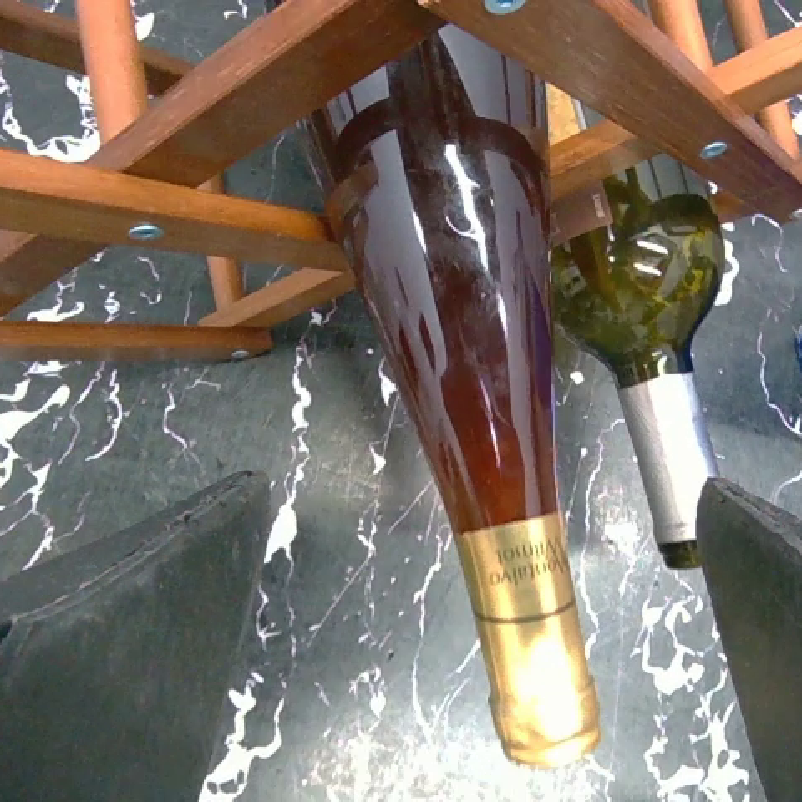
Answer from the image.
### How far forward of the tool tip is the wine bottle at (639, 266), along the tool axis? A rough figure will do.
5 in

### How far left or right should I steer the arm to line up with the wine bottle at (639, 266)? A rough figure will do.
right: 2 in

